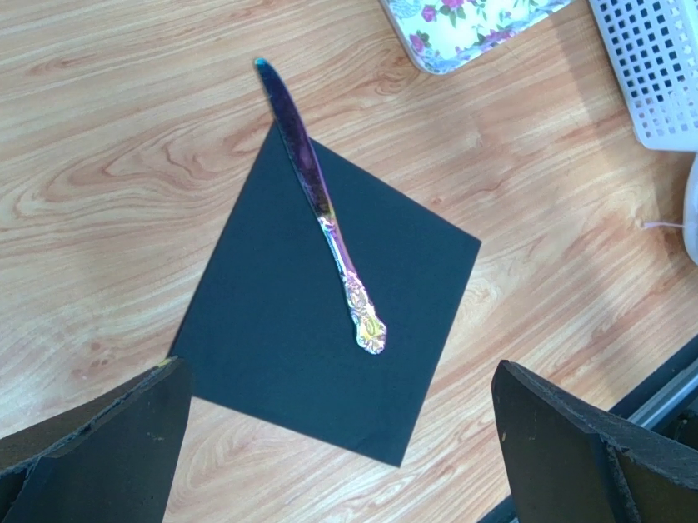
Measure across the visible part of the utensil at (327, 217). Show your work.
Real size ≈ 22.5 cm
Opposite edges: (271, 65), (378, 352)
Size in the image = √((378 − 271)² + (352 − 65)²) = 306 px
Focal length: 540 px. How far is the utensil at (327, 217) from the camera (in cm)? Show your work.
Distance = focal length × real size / size in the image = 540 × 22.5 / 306 = 39.7 cm
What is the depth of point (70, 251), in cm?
33.1
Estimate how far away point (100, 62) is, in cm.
33.7
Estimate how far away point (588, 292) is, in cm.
51.6
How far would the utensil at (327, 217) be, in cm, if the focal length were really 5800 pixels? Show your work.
Distance = focal length × real size / size in the image = 5800 × 22.5 / 306 = 426.5 cm
